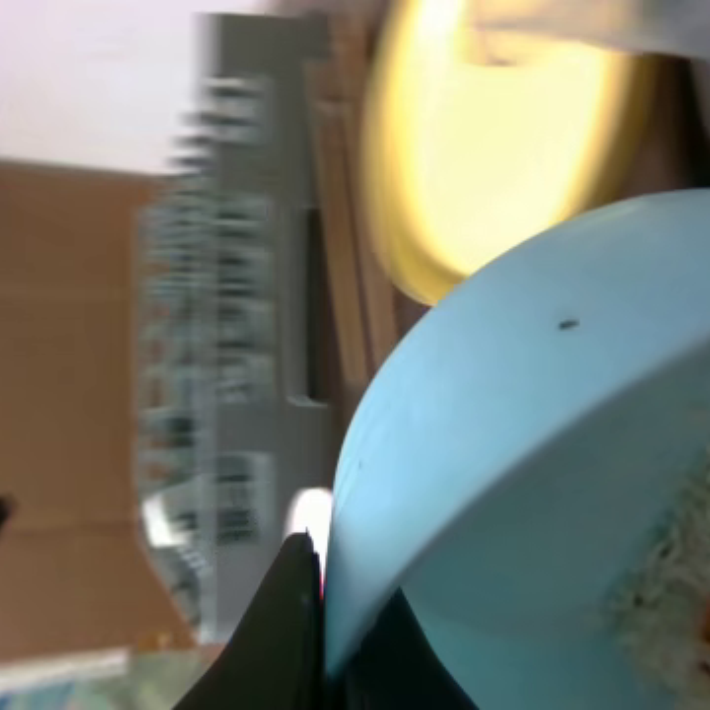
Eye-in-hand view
how far sideways is the yellow plate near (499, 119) from the tool tip
No need to be exact.
Right: 3 inches.

How far above or below the gripper's pointing line does the yellow plate sit in the in-hand camera? No need to be exact.
Up: 2 inches.

Compute the distance along the gripper's forward axis from the finger tips to the yellow plate. No need to be exact.
Roughly 9 inches.

